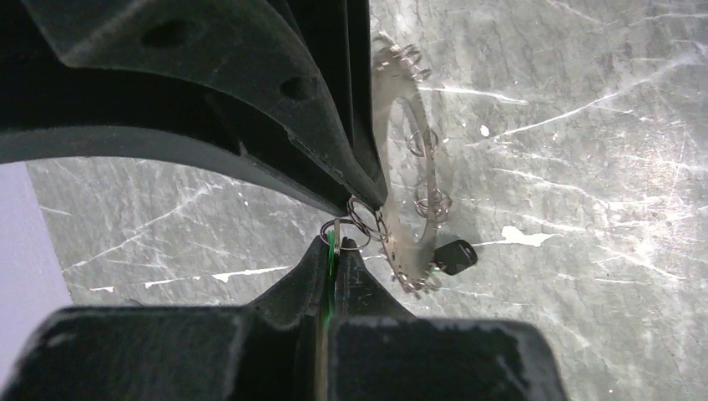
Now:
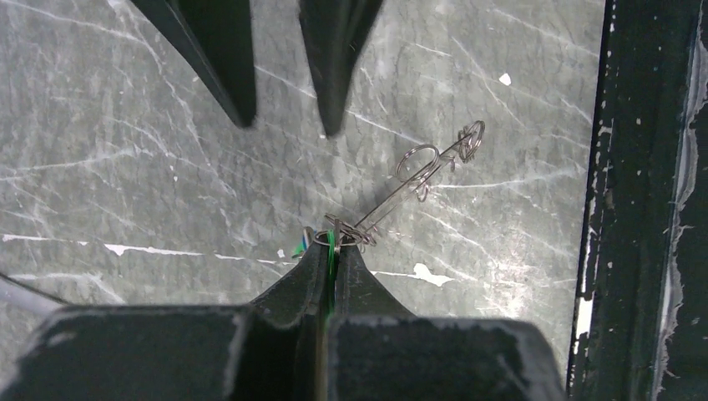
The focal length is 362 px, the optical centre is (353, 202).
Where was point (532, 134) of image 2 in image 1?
[615, 29]
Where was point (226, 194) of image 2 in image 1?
[292, 205]
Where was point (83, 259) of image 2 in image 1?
[201, 291]
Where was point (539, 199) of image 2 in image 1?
[648, 108]
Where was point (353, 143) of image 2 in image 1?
[396, 116]
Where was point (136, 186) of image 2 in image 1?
[219, 219]
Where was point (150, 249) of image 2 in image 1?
[247, 271]
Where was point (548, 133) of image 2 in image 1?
[641, 17]
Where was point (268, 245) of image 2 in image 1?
hidden
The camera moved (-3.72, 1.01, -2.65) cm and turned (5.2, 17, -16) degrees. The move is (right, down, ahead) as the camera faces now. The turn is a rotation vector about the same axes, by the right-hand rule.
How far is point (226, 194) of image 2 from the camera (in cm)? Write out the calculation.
Same point in image 1: (292, 205)
Lens distortion: small
Without the rotation = (292, 205) rotated by (-5.2, -17, 16) degrees = (170, 205)
Disparity in x = 170 - 226 = -56 px
Pixels from centre = 170 - 353 = -183 px
Depth = (focal length × move right - pixels from centre × move ahead) / disparity = (362 × (-3.72) - (-183) × (-2.65)) / (-56) = (-1346.64 - 484.95) / (-56) = -1831.59 / (-56) = 32.7 cm
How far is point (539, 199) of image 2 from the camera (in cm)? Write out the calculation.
Same point in image 1: (648, 108)
Lens distortion: small
Without the rotation = (648, 108) rotated by (-5.2, -17, 16) degrees = (507, 211)
Disparity in x = 507 - 539 = -32 px
Pixels from centre = 507 - 353 = 154 px
Depth = (focal length × move right - pixels from centre × move ahead) / disparity = (362 × (-3.72) - 154 × (-2.65)) / (-32) = (-1346.64 - (-408.1)) / (-32) = -938.54 / (-32) = 29.3 cm
